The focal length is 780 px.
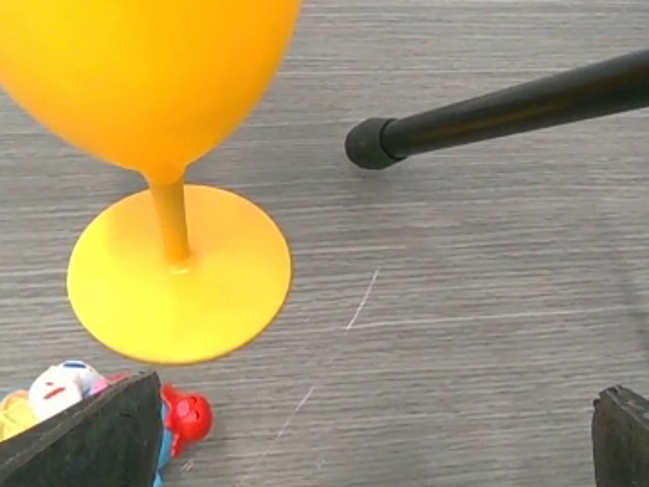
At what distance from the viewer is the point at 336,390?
246mm

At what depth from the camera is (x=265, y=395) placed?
24.4 centimetres

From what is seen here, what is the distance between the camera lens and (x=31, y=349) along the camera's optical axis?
9.93 inches

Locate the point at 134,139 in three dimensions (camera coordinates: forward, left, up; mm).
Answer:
(181, 42, 23)

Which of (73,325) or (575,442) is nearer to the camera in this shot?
(575,442)

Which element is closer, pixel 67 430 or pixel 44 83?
pixel 67 430

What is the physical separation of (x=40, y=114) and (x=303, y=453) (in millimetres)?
120

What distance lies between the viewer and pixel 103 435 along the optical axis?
123 millimetres

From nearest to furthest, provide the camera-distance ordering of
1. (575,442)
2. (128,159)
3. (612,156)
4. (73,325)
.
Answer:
(128,159) < (575,442) < (73,325) < (612,156)

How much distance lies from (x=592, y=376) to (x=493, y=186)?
0.285 ft

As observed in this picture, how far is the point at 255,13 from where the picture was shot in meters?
0.160

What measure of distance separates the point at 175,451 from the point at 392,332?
8.4cm

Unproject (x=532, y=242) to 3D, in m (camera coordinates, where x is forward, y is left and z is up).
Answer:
(0.288, -0.078, 0.000)

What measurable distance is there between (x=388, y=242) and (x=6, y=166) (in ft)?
0.473

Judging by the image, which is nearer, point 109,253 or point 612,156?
point 109,253

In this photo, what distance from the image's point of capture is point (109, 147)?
0.611ft

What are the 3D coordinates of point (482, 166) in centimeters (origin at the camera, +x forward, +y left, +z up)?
(31.0, -6.3, 3.0)

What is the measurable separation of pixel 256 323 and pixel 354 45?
0.154 m

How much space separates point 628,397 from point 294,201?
0.184 metres

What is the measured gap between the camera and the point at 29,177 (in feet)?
0.978

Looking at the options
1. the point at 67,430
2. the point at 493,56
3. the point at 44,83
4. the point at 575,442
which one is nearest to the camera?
the point at 67,430

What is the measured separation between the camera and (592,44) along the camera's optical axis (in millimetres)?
365

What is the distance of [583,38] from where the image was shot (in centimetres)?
36.8
